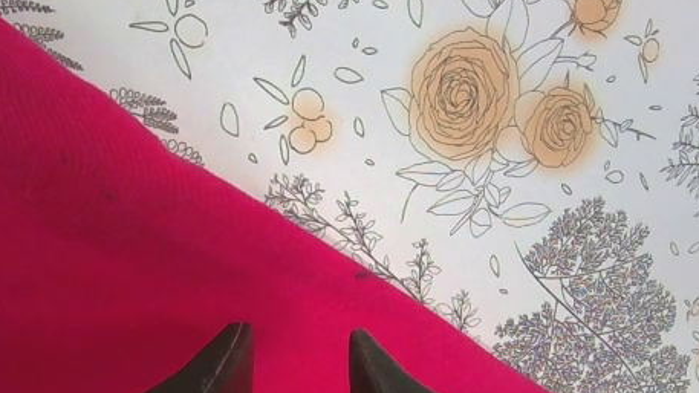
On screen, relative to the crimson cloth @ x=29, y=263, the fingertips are lower.
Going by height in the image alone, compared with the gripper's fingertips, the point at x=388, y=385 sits lower.
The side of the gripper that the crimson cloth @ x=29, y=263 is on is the left.
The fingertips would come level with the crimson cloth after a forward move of 1.3 centimeters.
